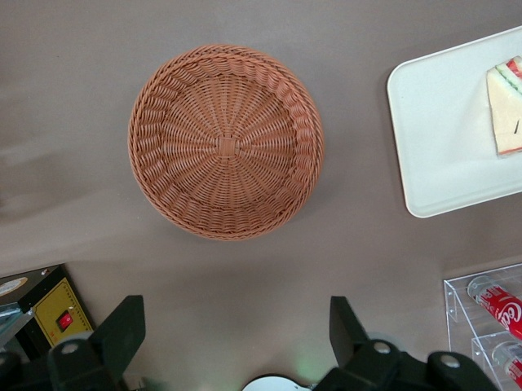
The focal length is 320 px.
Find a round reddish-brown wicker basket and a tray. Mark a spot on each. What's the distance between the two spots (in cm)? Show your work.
Round reddish-brown wicker basket: pixel (225, 130), depth: about 49.8 cm
Tray: pixel (452, 169), depth: about 54.1 cm
Difference in the image plane: about 38.8 cm
Depth difference = 54.1 - 49.8 = 4.3 cm
Total distance = sqrt(difference in the image plane^2 + depth difference^2) = sqrt(38.8^2 + 4.3^2) = 39.0 cm
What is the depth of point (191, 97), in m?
0.49
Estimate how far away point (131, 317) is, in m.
0.13
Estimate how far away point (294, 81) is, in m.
0.44
